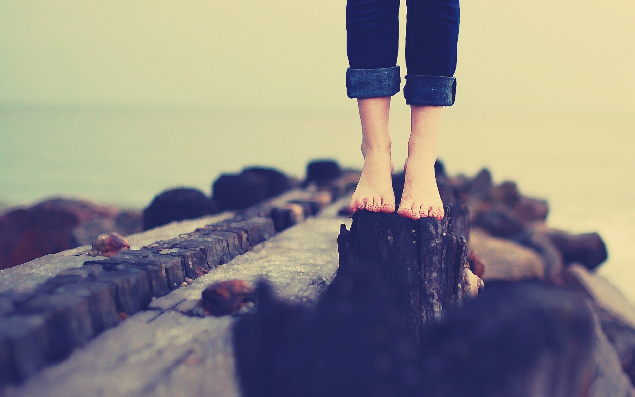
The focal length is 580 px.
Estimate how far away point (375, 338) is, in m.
0.917
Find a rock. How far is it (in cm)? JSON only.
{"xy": [177, 207], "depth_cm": 199.1}
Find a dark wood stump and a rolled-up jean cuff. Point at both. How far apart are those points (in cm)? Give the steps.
Dark wood stump: at (407, 262), depth ≈ 111.6 cm
Rolled-up jean cuff: at (373, 82), depth ≈ 126.7 cm
Difference across the image ≈ 38.2 cm
Depth difference = 126.7 − 111.6 = 15.1 cm
Straight-line distance = √(difference across the image² + depth difference²) = √(38.2² + 15.1²) = 41.1 cm
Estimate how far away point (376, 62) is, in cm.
126.6
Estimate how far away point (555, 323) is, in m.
0.805
